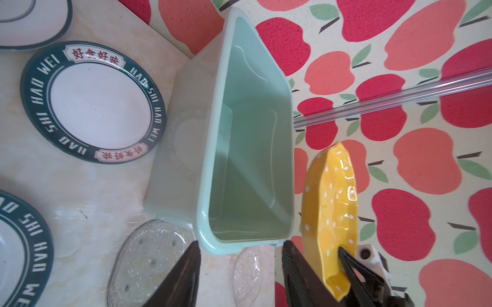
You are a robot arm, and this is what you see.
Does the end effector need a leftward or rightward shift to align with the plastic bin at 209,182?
left

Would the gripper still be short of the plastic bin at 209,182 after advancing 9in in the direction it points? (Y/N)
N

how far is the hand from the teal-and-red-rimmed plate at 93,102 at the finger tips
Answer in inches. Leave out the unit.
12.6

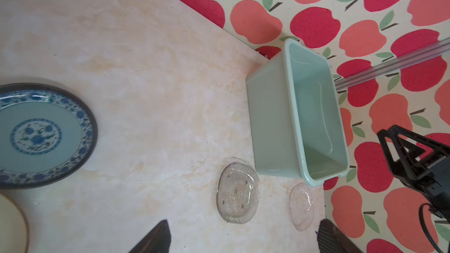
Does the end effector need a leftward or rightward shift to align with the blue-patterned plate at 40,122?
left

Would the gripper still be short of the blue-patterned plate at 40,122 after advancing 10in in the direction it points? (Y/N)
N

